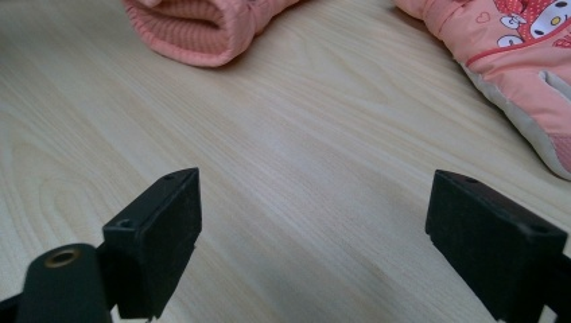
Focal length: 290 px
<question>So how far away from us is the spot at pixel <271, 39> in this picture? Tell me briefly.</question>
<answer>Along the camera's viewing axis, the spot at pixel <271, 39> is 22.2 cm out.</answer>
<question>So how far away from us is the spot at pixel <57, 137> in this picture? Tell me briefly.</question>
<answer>Along the camera's viewing axis, the spot at pixel <57, 137> is 17.3 cm out.</answer>
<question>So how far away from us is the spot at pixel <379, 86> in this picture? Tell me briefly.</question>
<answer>Along the camera's viewing axis, the spot at pixel <379, 86> is 18.9 cm out.</answer>
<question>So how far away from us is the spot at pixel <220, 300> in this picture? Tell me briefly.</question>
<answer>Along the camera's viewing axis, the spot at pixel <220, 300> is 12.1 cm out.</answer>
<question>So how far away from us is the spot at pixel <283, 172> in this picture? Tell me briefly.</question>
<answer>Along the camera's viewing axis, the spot at pixel <283, 172> is 15.5 cm out.</answer>
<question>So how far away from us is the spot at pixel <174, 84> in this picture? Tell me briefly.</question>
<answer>Along the camera's viewing axis, the spot at pixel <174, 84> is 19.6 cm out.</answer>
